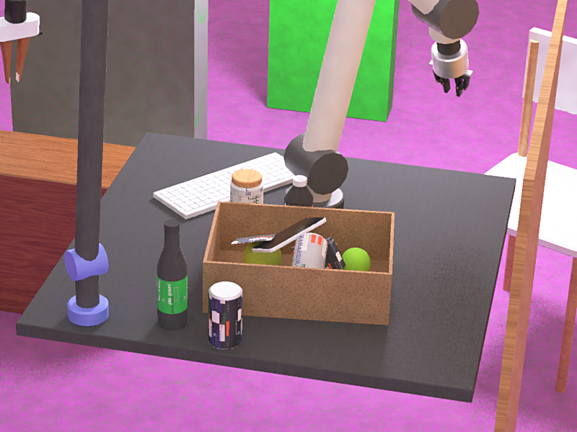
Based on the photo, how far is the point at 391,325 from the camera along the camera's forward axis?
328.7 centimetres

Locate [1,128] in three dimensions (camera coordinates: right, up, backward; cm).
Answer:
(-102.9, 31.5, -580.4)

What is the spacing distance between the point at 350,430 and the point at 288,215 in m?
1.005

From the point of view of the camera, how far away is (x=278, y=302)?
3280mm

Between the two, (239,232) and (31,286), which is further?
(31,286)

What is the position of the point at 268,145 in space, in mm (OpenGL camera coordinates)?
(-71, 253, -5752)

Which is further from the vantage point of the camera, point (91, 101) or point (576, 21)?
point (576, 21)

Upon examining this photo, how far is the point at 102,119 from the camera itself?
9.861 ft

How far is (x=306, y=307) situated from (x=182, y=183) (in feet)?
2.011

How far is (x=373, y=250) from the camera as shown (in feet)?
11.472

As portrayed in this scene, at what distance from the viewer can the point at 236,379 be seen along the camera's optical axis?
14.684ft

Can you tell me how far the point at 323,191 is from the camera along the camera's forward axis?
11.910ft

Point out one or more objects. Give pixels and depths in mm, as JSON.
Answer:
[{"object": "phone", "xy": [289, 235], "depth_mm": 3359}, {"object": "can", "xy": [225, 315], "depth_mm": 3146}]

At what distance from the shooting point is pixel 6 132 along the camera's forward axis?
186.62 inches

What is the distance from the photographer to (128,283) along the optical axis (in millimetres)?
3398

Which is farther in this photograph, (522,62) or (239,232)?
(522,62)

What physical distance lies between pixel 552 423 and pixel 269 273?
139.1 centimetres

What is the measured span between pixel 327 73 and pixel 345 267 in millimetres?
445
